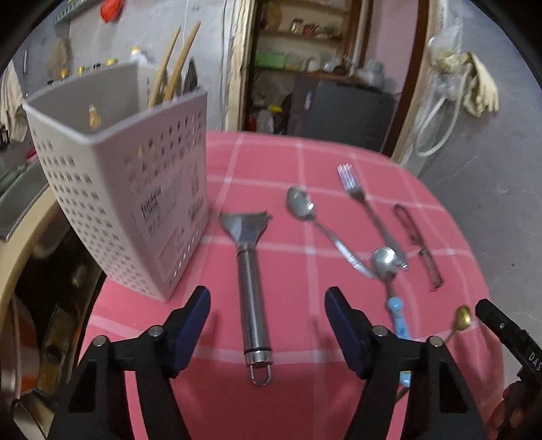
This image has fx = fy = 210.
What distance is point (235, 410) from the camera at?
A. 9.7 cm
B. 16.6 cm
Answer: A. 9.7 cm
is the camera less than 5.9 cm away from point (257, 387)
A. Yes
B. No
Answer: B. No
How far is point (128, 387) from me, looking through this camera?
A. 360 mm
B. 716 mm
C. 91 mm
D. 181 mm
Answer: C. 91 mm
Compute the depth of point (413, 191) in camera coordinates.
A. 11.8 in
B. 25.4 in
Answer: A. 11.8 in
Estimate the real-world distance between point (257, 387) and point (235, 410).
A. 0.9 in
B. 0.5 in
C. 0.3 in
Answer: A. 0.9 in
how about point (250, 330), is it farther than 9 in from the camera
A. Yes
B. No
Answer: B. No
